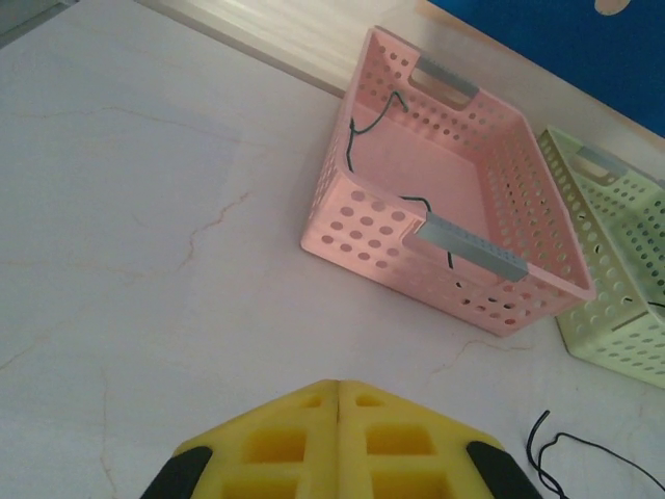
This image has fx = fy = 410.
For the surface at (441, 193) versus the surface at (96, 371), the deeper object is the surface at (441, 193).
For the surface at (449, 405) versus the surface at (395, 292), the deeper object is the surface at (395, 292).
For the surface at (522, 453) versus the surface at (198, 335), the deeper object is the surface at (522, 453).
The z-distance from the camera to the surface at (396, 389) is 264 millimetres.
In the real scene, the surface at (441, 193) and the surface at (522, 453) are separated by 258 millimetres, point to point.
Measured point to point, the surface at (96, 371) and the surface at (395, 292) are 206 millimetres apart.
